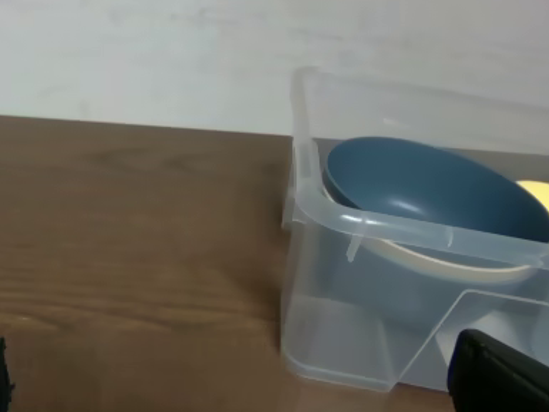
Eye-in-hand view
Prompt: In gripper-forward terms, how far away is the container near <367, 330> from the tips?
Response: 0.139 meters

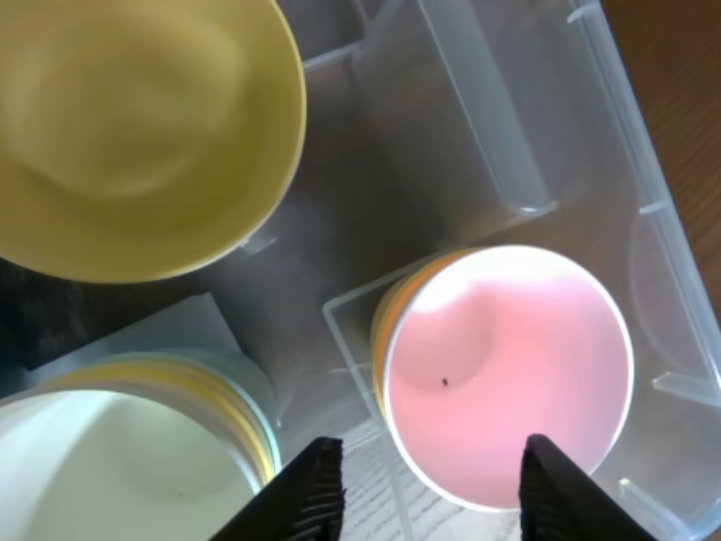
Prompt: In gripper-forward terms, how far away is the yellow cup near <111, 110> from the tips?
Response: 0.144 meters

